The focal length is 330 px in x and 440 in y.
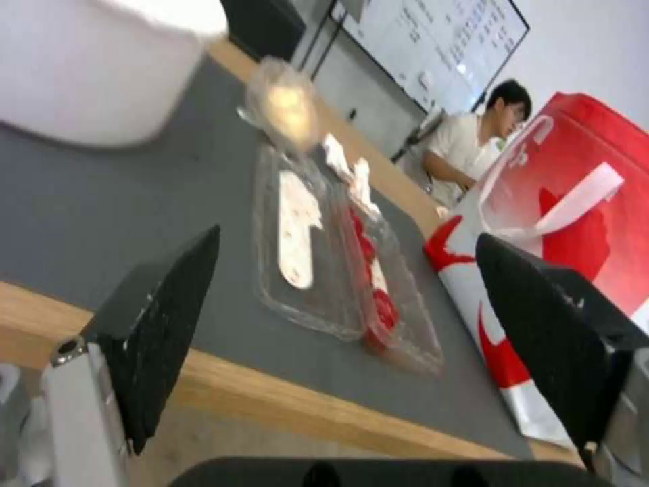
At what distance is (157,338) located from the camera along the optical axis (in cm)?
8.5

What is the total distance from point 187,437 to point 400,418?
0.79 m

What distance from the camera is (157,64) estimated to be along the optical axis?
0.726ft

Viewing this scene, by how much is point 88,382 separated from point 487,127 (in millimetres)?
2465

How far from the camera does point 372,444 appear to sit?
0.27 metres

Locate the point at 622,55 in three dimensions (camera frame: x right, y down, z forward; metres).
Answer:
(2.930, -1.395, 3.192)

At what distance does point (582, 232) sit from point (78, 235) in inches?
18.76

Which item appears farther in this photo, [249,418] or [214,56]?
[214,56]

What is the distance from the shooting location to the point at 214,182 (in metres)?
0.31

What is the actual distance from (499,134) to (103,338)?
8.174 ft

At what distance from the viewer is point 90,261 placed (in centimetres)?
18.8

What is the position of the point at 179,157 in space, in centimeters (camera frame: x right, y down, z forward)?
(-13.1, -5.9, 29.5)

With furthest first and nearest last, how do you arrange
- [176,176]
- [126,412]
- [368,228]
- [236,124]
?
[368,228] → [236,124] → [176,176] → [126,412]

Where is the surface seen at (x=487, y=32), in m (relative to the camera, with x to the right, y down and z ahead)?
(1.466, -1.435, 2.918)

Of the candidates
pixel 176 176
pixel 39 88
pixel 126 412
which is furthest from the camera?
pixel 176 176

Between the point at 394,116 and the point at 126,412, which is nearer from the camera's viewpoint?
the point at 126,412

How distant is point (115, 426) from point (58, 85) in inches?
7.70

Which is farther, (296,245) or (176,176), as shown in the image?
(296,245)

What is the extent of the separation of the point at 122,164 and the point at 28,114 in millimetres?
58

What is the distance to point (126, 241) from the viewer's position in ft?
0.69

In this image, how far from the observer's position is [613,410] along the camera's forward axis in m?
0.07

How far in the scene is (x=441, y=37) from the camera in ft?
9.36

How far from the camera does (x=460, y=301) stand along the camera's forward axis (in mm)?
529
